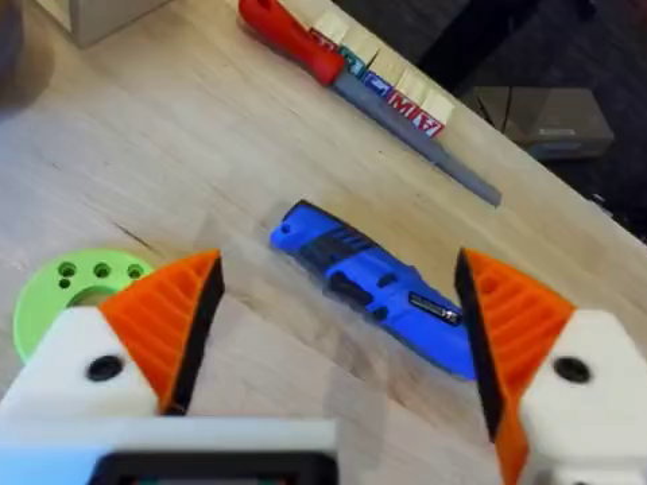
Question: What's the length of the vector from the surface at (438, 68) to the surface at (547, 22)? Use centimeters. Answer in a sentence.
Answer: They're about 121.7 centimeters apart.

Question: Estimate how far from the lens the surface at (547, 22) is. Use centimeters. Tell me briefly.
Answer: Depth: 234.4 centimeters.

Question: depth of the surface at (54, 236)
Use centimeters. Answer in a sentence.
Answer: I'd say 32.3 centimeters.

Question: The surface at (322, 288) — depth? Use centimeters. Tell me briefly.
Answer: Close to 38.7 centimeters.

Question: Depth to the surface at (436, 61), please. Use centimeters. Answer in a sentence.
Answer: The camera is 150.9 centimeters from the surface at (436, 61).

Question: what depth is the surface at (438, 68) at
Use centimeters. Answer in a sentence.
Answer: The camera is 151.5 centimeters from the surface at (438, 68).

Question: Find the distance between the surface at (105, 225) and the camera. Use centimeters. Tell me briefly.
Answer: About 33.8 centimeters.

